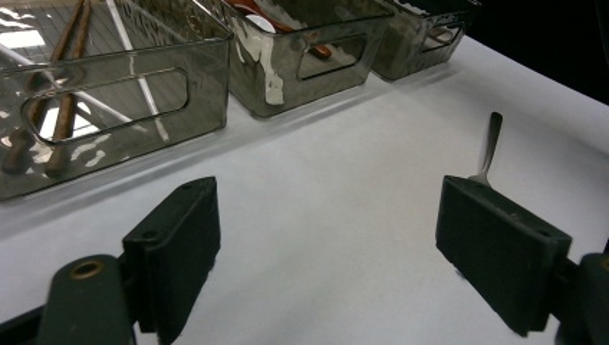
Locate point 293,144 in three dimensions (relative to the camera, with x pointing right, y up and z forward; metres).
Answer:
(-0.009, 0.024, 0.256)

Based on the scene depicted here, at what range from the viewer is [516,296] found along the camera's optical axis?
73mm

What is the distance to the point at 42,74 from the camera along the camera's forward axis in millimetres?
143

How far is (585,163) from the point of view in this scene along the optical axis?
332 mm

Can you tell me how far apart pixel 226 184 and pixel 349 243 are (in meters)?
0.09

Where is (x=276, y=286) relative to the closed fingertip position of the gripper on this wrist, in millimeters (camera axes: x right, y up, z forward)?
(-25, -56, 60)

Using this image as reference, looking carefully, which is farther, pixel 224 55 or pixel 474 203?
pixel 224 55

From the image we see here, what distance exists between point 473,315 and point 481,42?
21.83 inches

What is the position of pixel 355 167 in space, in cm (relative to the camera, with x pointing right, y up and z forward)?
(4.1, 0.5, 25.3)

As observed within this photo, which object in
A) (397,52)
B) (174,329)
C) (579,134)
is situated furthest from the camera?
(579,134)

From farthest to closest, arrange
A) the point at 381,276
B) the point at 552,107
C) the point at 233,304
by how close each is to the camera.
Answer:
the point at 552,107 > the point at 381,276 > the point at 233,304

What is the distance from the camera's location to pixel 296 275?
7.10 inches

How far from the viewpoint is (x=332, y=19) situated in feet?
1.17

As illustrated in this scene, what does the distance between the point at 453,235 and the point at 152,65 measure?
172mm

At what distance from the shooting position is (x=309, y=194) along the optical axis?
0.22m

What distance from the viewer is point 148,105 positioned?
24.5cm

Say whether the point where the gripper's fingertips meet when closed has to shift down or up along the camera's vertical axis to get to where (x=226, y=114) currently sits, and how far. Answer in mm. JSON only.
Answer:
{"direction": "up", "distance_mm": 53}

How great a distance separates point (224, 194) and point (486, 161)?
0.782 feet

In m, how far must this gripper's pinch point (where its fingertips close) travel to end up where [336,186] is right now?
0.12

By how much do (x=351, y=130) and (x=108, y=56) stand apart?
19.3 cm

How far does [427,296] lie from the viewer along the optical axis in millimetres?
188

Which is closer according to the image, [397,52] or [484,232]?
[484,232]

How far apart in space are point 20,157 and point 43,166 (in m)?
0.01

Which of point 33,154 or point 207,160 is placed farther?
point 207,160

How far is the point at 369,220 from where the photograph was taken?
219 mm

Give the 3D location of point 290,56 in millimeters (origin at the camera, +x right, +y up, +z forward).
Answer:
(-10, 88, 236)

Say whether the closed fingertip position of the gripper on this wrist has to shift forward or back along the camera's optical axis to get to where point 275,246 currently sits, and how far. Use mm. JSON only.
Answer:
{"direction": "forward", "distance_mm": 76}
